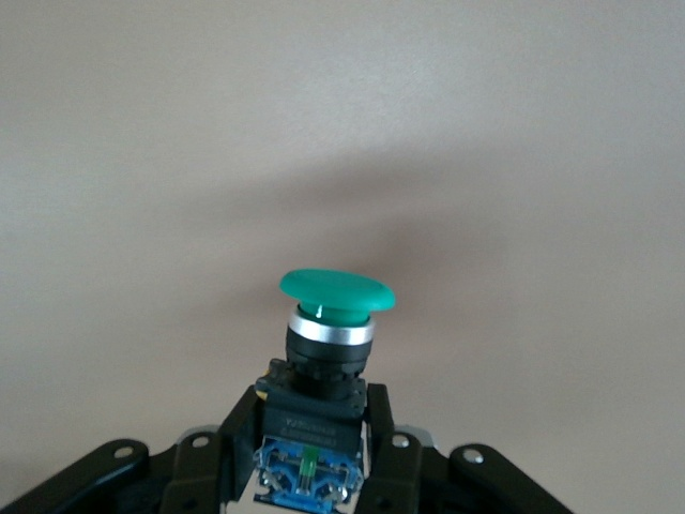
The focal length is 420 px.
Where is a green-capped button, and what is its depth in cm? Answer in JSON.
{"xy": [338, 299], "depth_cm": 13.4}
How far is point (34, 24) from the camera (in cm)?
29.4
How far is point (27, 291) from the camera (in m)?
0.35
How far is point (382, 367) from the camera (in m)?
0.36
